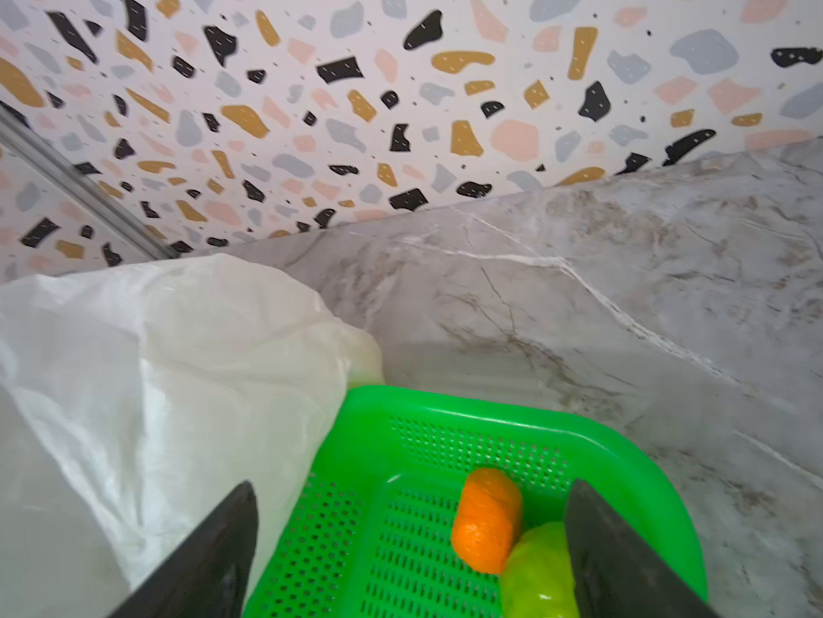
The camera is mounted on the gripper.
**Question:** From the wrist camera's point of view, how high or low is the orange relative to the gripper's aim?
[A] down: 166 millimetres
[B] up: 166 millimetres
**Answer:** A

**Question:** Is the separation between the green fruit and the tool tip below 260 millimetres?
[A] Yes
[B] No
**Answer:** A

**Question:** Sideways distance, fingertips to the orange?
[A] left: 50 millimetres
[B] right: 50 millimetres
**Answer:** B

